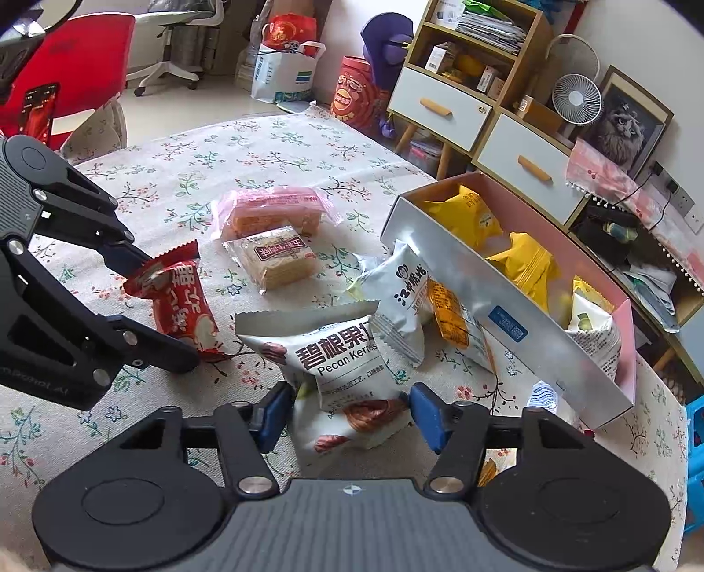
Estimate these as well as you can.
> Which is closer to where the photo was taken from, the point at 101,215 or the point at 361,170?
the point at 101,215
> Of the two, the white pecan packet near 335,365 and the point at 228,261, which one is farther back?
the point at 228,261
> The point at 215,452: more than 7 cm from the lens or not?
yes
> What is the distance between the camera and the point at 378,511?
around 4.9 cm
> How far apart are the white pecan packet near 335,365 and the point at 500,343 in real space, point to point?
around 16.1 cm
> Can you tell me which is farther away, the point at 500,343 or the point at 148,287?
the point at 500,343
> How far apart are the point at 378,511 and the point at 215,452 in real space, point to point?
around 11.5 cm
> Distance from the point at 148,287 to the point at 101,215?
around 4.7 cm
